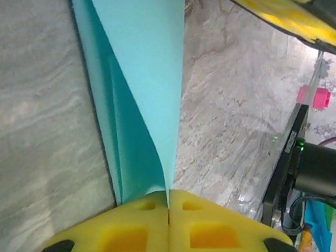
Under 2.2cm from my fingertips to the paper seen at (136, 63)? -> no
